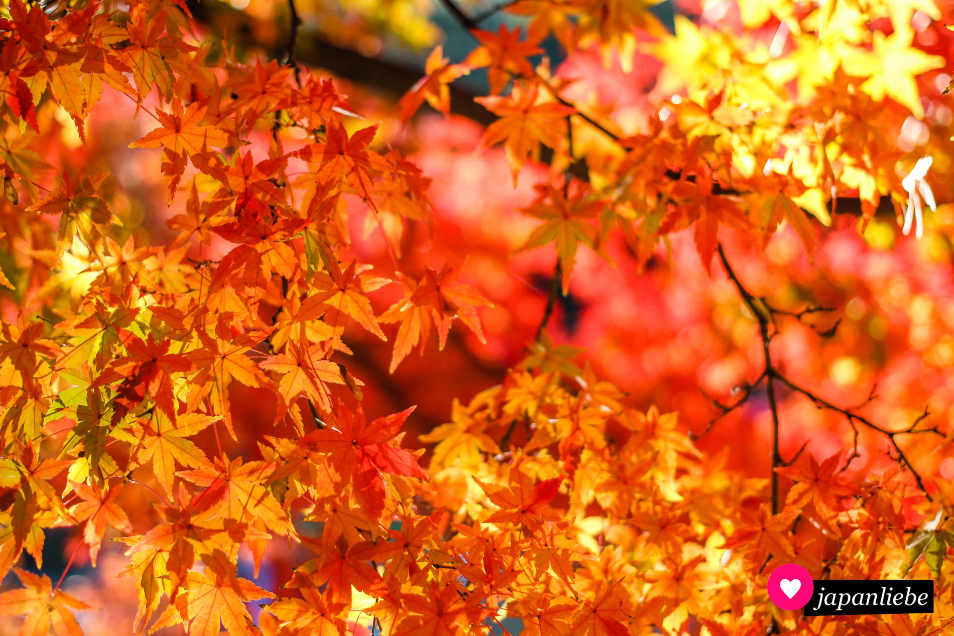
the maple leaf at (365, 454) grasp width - 54mm
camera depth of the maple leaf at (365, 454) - 406mm
